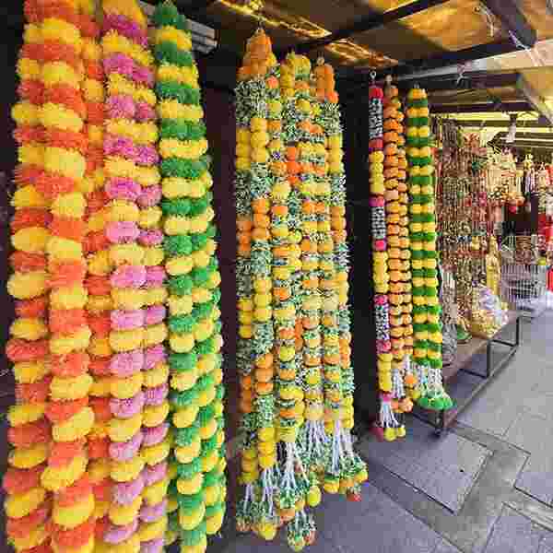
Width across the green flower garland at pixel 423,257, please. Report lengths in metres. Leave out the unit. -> 0.11
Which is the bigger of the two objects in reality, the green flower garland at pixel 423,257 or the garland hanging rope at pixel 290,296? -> garland hanging rope
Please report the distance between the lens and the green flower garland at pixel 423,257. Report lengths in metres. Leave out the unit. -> 1.63
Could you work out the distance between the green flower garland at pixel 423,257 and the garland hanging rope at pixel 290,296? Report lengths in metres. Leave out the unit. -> 0.75
